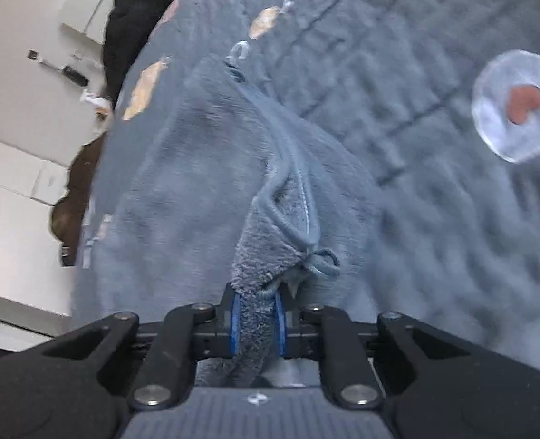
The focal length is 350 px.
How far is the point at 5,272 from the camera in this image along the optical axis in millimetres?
1657

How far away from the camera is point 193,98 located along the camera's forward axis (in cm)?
32.0

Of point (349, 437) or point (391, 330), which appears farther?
point (391, 330)

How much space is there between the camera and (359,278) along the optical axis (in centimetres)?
19.1

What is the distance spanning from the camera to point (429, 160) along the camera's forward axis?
0.634ft

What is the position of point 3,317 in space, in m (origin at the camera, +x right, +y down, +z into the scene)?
(-1.694, 0.652, 1.720)

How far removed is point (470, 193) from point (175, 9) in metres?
1.23

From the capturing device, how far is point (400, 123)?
0.706 ft

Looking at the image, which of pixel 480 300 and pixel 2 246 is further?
pixel 2 246

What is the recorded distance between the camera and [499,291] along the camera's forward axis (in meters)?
0.14

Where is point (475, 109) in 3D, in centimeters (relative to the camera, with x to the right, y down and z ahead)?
(12.2, -6.4, 17.6)

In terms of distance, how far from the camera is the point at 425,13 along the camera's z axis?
221mm

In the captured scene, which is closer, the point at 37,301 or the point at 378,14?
the point at 378,14

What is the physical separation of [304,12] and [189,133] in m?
0.21

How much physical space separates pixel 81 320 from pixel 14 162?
6.871ft

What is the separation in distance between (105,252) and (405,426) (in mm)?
455

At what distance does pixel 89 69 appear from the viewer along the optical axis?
1808 mm

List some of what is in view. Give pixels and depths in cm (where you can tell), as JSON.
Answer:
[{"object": "blue quilted bedspread", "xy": [450, 30], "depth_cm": 20.0}, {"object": "looped drawstring", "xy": [321, 261]}, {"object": "fleece garment", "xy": [212, 172], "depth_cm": 28.3}]
